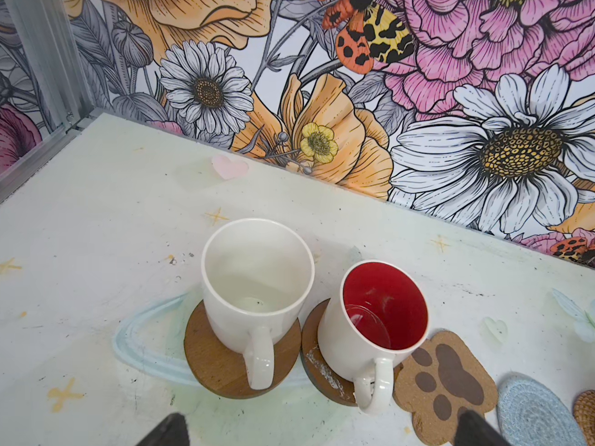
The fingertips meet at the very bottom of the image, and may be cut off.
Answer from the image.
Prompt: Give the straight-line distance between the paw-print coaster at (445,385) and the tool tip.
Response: 28.3 cm

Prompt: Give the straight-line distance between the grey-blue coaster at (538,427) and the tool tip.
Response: 35.7 cm

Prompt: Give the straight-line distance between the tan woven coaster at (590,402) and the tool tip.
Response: 44.1 cm

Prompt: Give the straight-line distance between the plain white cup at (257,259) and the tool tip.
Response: 19.3 cm

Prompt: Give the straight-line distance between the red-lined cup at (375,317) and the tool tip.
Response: 25.1 cm

